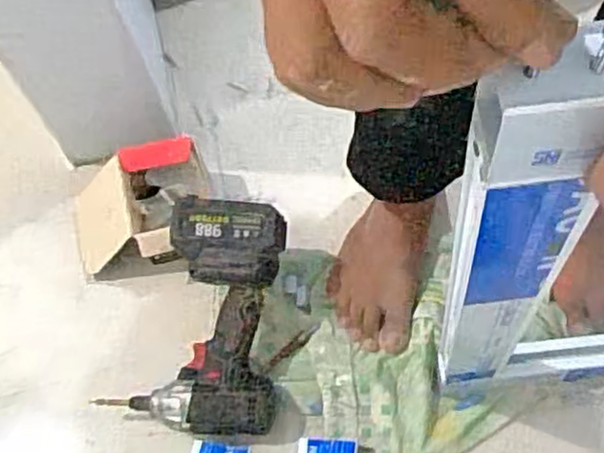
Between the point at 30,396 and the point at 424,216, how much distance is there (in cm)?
50.0

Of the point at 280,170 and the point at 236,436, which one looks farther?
the point at 280,170

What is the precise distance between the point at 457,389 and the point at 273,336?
0.221m

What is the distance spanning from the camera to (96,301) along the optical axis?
0.898 meters

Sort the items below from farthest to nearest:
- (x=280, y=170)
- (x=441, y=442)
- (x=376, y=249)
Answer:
(x=280, y=170) → (x=376, y=249) → (x=441, y=442)

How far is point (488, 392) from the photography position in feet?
2.526

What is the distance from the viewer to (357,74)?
0.766 feet

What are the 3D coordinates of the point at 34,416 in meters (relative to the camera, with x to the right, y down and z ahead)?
(-0.298, 0.216, 0.841)

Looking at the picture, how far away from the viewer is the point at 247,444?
754 millimetres

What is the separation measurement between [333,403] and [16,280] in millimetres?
441

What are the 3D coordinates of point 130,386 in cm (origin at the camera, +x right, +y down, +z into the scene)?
(-19.6, 18.7, 85.0)

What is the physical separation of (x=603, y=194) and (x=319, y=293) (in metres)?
0.589

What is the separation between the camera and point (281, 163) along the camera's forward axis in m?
0.947

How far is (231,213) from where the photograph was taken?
0.769 meters

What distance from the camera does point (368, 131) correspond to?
778 millimetres

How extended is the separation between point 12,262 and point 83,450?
0.924 ft

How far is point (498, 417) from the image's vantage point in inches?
29.88

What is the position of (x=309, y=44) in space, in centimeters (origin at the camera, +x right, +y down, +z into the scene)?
(0.3, -5.6, 22.8)

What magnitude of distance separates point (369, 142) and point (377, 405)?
28.7 cm

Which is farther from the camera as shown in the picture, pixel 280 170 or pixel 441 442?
pixel 280 170

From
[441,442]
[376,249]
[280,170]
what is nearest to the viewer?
[441,442]

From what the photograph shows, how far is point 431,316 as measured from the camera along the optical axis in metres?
0.802
